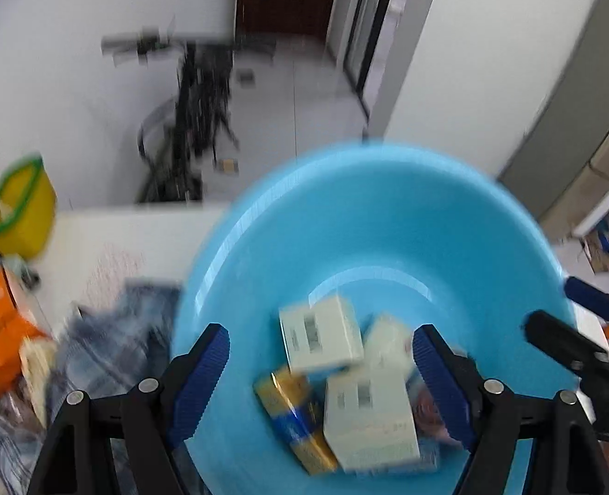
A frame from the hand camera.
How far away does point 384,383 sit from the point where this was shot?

183 millimetres

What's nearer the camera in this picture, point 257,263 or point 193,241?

Point 257,263

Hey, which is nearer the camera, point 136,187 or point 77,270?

Point 77,270

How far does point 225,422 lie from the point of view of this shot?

123 millimetres

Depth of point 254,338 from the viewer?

192 millimetres

